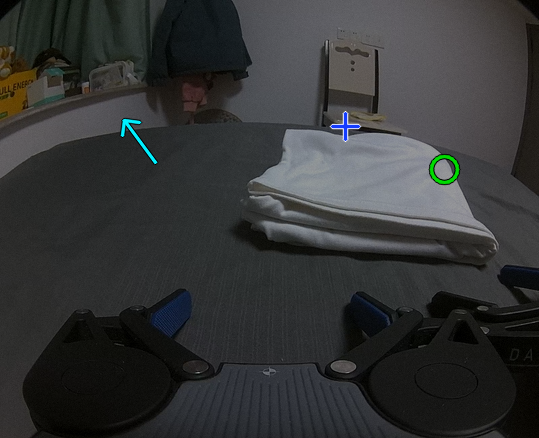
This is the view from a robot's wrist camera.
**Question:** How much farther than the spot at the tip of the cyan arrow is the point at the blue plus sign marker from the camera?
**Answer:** 207 millimeters.

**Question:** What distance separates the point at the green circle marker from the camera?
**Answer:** 238 millimeters.

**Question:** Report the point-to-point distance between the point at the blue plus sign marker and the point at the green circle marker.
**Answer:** 1169 millimeters.

